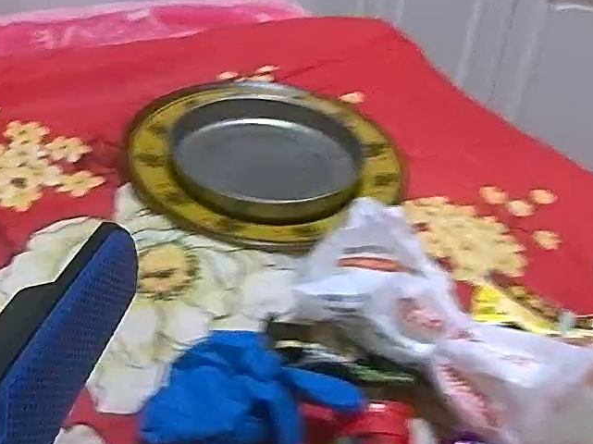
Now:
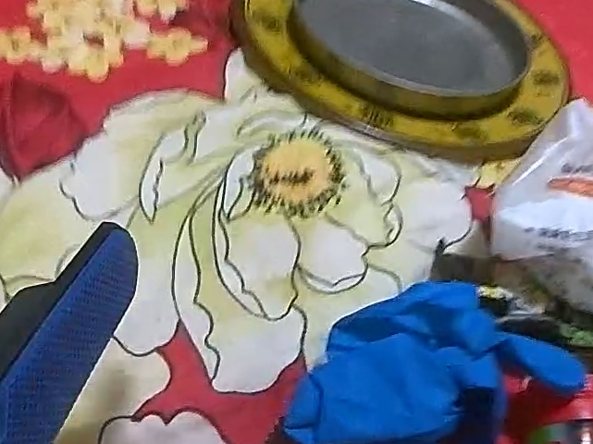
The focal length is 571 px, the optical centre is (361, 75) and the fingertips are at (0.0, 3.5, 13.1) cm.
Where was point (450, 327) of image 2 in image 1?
[240, 360]
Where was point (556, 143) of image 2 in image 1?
[339, 232]
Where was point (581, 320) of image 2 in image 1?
[380, 362]
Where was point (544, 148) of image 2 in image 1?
[330, 236]
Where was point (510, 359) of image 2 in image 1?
[292, 385]
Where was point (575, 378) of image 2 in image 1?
[350, 401]
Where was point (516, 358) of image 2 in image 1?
[296, 384]
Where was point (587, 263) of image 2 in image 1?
[372, 319]
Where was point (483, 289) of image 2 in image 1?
[291, 342]
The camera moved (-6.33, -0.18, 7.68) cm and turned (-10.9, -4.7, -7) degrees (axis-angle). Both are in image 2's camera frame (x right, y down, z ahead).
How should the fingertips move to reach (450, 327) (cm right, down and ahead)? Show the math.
Match in image 1: (240, 360)
Lens distortion: too large to triangulate
Estimated depth ≈ 13.9 cm
Right of the camera ≈ 2.3 cm
Down from the camera ≈ 6.7 cm
From the fingertips = (right, down, depth) - fingertips = (2.3, 6.7, 13.9) - (0.0, 3.5, 13.1) = (2.3, 3.2, 0.8) cm
Between the fingers? no
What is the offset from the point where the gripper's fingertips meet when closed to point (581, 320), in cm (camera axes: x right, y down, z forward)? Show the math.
Match in image 1: (380, 362)
Lens distortion: too large to triangulate
Estimated depth ≈ 18.3 cm
Right of the camera ≈ 8.0 cm
Down from the camera ≈ 8.9 cm
From the fingertips = (right, down, depth) - fingertips = (8.0, 8.9, 18.3) - (0.0, 3.5, 13.1) = (8.0, 5.4, 5.2) cm
Between the fingers? no
